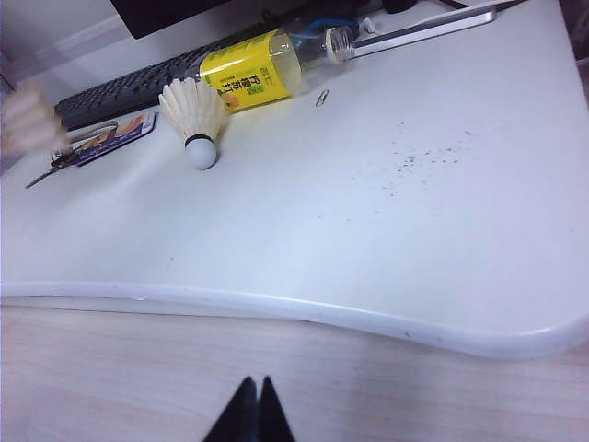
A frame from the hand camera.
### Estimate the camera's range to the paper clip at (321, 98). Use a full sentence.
Along the camera's viewing axis, the paper clip at (321, 98) is 392 mm out.

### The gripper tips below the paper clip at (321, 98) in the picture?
Yes.

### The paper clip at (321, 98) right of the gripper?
yes

